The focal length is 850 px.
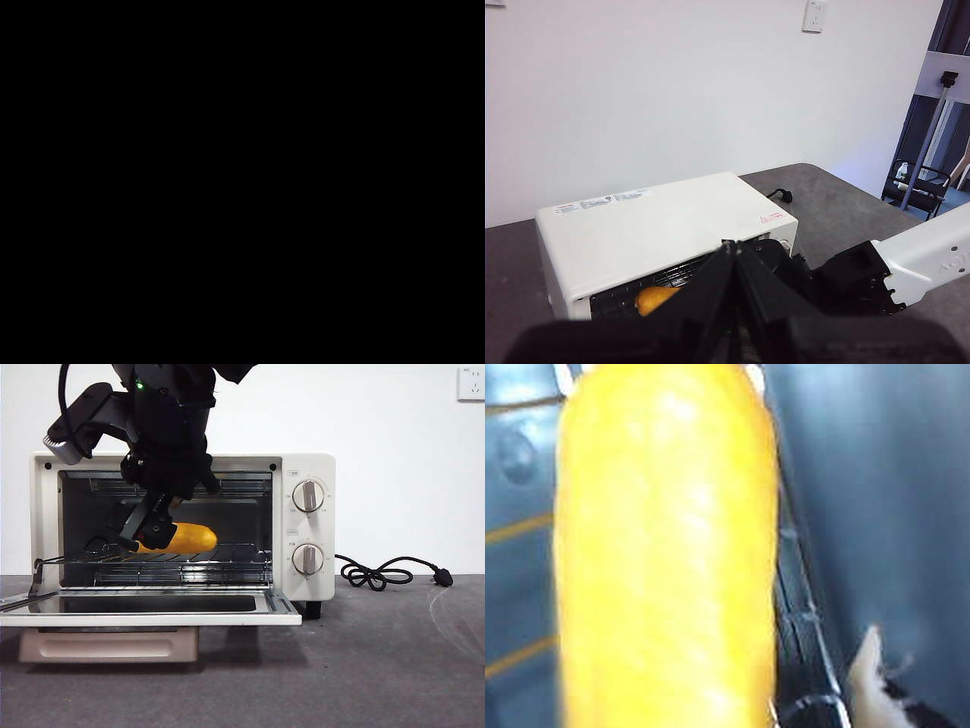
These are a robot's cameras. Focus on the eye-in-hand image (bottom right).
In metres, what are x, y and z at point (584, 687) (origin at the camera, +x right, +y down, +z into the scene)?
(-0.020, 0.020, 0.117)

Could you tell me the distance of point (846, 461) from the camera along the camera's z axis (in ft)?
1.016

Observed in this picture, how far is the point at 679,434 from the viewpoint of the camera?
0.123 meters

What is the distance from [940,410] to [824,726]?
0.115 metres

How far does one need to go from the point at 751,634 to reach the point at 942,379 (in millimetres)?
193

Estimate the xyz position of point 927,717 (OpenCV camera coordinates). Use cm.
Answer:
(2.2, 1.9, 9.8)

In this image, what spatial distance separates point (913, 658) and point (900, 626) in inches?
0.50

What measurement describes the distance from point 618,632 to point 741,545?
0.021 meters

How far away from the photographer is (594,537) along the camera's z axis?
0.122m

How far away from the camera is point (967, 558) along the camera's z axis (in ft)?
0.979

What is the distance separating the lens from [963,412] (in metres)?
0.288

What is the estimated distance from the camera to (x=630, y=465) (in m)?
0.123

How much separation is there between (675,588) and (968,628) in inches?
8.21

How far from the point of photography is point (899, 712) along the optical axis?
100 millimetres

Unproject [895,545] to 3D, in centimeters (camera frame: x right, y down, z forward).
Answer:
(5.9, 0.0, 30.8)

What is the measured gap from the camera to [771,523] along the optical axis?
0.129 metres

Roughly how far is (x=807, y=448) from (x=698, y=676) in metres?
0.209

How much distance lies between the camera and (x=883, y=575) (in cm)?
31.4
